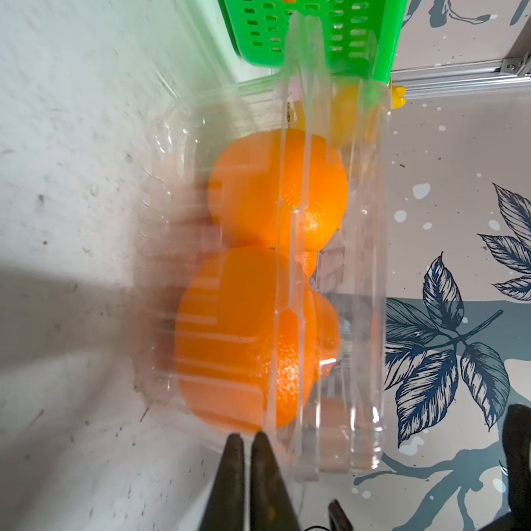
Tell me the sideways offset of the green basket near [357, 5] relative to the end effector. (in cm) right: 5.5
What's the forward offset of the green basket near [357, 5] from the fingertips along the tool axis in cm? 13.2
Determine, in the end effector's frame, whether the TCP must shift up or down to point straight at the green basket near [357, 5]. up
